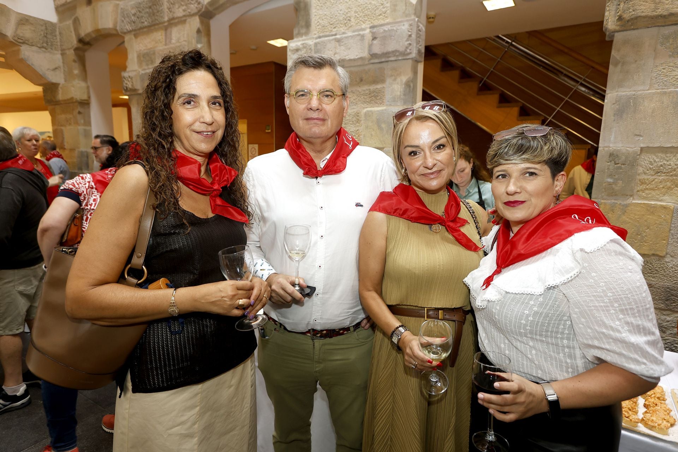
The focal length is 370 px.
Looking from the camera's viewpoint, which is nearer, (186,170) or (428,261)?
(186,170)

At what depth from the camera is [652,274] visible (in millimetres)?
2598

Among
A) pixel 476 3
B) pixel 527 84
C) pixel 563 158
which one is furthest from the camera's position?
pixel 527 84

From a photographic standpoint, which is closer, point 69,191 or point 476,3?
point 69,191

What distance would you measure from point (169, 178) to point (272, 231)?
0.65 meters

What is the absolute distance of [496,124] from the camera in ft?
21.5

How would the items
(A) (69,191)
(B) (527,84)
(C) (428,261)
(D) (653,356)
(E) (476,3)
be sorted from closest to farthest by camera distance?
(D) (653,356) → (C) (428,261) → (A) (69,191) → (E) (476,3) → (B) (527,84)

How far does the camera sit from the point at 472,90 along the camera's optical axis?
679 centimetres

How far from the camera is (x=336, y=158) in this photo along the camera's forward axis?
1.84 m

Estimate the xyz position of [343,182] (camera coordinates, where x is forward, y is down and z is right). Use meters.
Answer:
(1.83, -0.22, 0.02)

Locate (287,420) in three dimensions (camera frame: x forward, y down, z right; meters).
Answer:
(1.86, 0.98, -0.26)

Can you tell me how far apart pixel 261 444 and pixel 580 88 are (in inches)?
249

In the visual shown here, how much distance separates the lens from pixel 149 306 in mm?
1179

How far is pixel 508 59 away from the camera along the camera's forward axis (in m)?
7.26

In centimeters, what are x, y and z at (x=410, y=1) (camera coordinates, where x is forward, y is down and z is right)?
(305, -185, 59)

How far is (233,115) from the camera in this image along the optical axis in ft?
5.24

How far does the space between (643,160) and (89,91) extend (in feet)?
23.8

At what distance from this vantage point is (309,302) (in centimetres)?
175

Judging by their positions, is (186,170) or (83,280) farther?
(186,170)

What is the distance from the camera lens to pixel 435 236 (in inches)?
65.2

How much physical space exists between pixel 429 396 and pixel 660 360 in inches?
32.7

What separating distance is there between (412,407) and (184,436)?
3.00 feet

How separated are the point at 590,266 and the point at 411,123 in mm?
885
